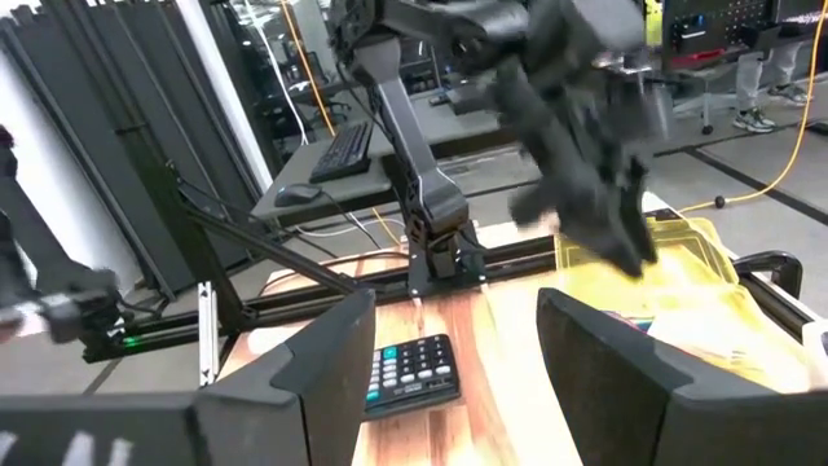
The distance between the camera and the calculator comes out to 48.3 cm.
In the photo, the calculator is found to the left of the gripper.
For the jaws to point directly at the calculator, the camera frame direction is down.
